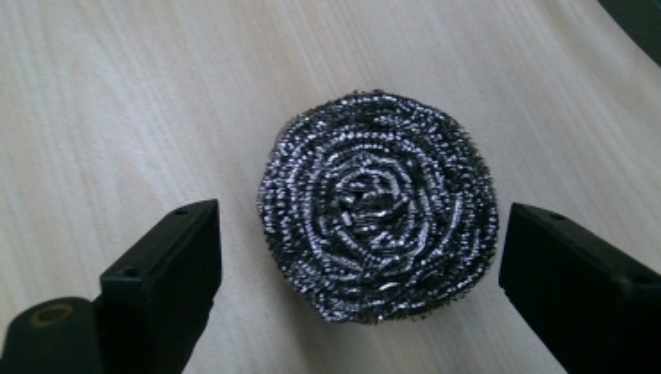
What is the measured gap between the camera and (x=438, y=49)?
13.1 cm

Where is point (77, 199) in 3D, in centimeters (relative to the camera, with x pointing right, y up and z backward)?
(-8.4, -0.4, -12.7)

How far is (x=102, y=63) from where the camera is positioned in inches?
5.15

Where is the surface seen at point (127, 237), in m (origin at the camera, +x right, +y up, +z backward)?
(-0.067, -0.017, -0.126)

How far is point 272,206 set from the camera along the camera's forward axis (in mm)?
94

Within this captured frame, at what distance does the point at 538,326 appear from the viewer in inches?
3.30

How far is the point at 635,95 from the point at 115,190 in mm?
175

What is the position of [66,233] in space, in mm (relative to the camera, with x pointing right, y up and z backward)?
(-88, -15, -126)

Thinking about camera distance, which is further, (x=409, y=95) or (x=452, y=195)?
(x=409, y=95)

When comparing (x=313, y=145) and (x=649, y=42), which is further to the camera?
(x=649, y=42)

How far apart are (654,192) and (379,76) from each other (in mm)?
97

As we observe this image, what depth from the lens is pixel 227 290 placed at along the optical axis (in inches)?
4.92

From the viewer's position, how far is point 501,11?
13.2cm

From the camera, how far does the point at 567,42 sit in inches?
5.16

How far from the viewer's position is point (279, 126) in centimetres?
12.9

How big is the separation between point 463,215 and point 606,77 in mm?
83

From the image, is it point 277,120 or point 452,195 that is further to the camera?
point 277,120

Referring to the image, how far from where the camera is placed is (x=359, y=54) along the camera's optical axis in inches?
5.16

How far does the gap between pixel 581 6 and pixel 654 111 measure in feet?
0.139

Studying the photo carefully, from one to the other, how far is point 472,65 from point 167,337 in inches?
4.71

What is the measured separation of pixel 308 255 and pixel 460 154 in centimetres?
4.3
